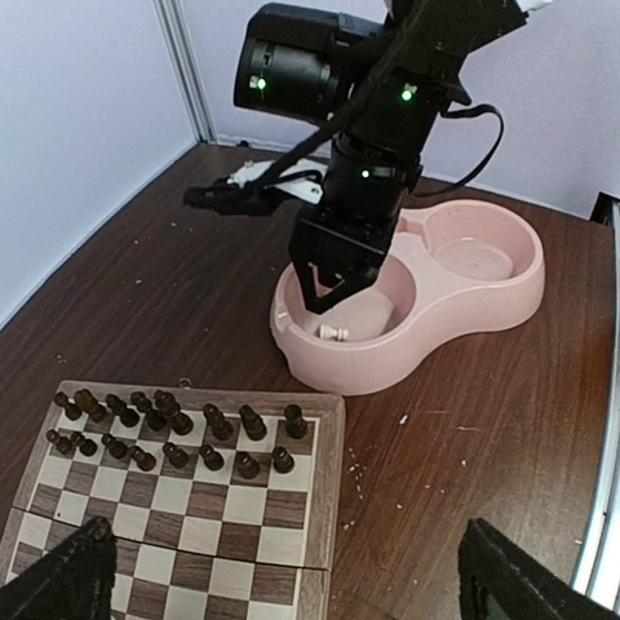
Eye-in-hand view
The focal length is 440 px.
<question>Is the board located at [213, 543] on the gripper's right or left side?
A. left
B. right</question>
<answer>A</answer>
<question>how much further does the gripper need to advance to be level with the pink double bowl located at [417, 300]
A. 125.0 cm
B. 59.6 cm
C. 28.4 cm
D. 262.1 cm</question>
<answer>C</answer>
<question>Within 5 cm, is the end effector aimed at the pawn located at [253, 425]?
A. No
B. Yes</question>
<answer>A</answer>
<question>How far forward is the pawn located at [253, 425], measured from the fingertips along where the gripper points?
A. 20.0 cm
B. 5.2 cm
C. 10.2 cm</question>
<answer>A</answer>
<question>Distance the end effector must still advance to come level with the board located at [213, 543]?
A. 13.5 cm
B. 21.9 cm</question>
<answer>A</answer>
